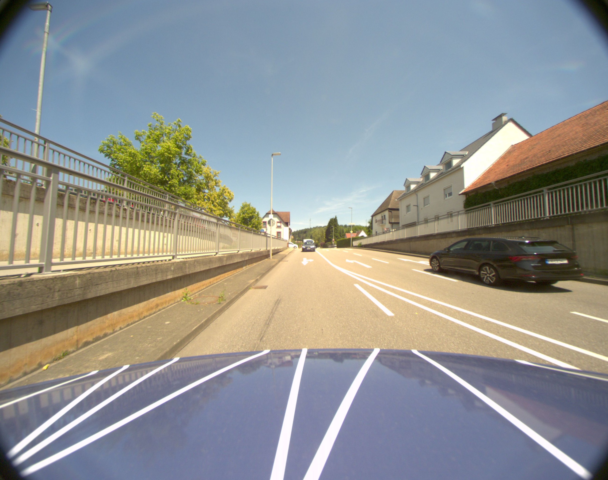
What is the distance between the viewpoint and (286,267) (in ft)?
44.1

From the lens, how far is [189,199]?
18.2 metres

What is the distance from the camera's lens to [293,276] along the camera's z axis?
9.83 m

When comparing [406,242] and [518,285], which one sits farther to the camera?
[406,242]

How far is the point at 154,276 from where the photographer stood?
4035 millimetres

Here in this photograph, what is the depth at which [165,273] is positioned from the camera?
14.3ft

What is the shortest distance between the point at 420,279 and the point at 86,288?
934cm

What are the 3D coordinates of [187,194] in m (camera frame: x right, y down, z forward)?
(-9.99, -4.07, 18.09)

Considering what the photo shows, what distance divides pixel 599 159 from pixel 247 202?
133 feet

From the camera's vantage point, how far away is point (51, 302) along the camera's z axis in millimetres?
2379

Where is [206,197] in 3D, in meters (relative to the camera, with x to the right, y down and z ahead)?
(-11.29, -5.16, 24.47)

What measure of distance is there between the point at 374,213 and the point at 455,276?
40495mm

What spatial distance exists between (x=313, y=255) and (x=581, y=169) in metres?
19.3

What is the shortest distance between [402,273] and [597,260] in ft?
18.2

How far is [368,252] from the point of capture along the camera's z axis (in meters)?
23.9

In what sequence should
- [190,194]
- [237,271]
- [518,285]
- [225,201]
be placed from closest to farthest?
[518,285]
[237,271]
[190,194]
[225,201]

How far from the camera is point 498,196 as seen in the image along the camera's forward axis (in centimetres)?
1771

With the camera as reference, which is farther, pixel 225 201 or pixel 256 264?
pixel 225 201

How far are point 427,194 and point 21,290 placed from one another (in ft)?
106

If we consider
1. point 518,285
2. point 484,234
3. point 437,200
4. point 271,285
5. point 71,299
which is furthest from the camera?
point 437,200

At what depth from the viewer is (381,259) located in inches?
640

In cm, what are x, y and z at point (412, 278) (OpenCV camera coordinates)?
(430, 145, 855)
